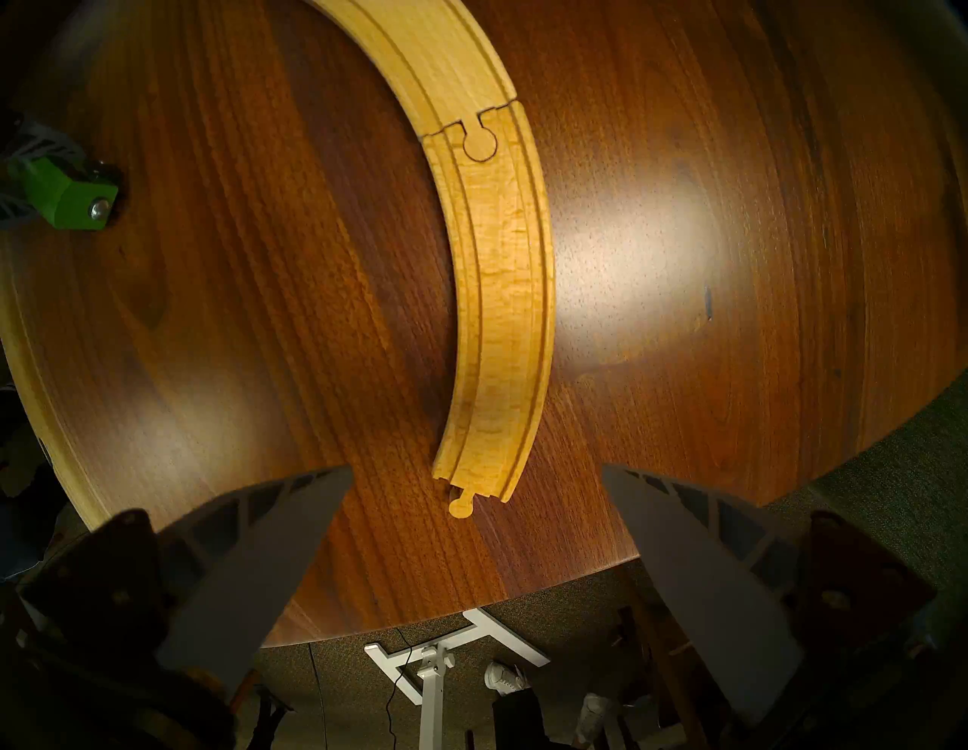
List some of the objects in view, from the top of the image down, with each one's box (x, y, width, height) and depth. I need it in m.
1. wooden toy train track: [307, 0, 248, 518]; 0.124 m
2. white metal stand: [365, 609, 184, 141]; 1.174 m

